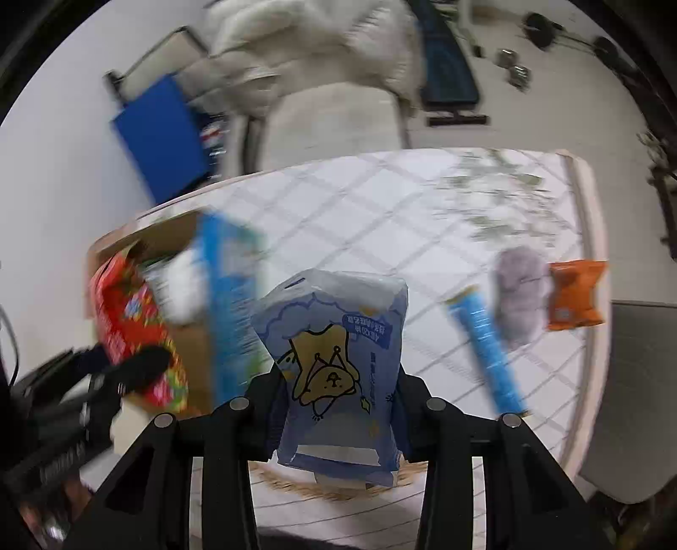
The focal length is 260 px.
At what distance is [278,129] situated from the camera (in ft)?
2.207

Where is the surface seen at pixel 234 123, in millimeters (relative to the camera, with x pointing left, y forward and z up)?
(356, 728, 571)

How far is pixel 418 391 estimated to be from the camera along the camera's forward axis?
89mm

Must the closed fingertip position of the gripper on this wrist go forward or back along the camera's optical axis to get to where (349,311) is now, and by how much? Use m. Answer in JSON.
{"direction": "back", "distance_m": 0.040}

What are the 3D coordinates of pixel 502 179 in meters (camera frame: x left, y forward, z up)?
(-0.201, 0.249, 0.131)

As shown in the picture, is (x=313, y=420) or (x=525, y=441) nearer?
(x=525, y=441)

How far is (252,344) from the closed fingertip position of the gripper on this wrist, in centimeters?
19.7

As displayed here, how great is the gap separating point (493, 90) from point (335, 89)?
2.909 ft

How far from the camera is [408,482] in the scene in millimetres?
272

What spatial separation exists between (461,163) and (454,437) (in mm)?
303

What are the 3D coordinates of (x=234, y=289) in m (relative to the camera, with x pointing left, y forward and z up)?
(0.110, 0.268, -0.003)

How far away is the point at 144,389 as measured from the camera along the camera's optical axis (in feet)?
0.373

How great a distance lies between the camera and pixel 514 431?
0.057 metres

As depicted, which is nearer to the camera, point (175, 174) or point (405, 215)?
point (405, 215)

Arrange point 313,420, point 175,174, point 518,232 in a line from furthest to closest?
point 175,174, point 518,232, point 313,420

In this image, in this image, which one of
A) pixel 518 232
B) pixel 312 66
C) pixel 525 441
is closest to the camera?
pixel 525 441

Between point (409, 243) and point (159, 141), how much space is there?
34.61 inches

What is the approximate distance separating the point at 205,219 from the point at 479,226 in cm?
29.4

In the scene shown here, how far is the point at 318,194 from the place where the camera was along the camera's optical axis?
0.313m

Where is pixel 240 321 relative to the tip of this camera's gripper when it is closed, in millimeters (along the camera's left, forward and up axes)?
(107, 144, -1)

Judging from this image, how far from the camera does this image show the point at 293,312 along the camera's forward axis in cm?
9.1

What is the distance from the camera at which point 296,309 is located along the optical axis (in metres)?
0.091

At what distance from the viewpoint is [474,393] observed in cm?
25.6

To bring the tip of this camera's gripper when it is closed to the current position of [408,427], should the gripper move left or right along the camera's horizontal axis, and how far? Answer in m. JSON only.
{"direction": "right", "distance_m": 0.022}

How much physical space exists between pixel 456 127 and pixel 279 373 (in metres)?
1.212

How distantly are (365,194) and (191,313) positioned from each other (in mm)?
266

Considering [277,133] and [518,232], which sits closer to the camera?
[518,232]
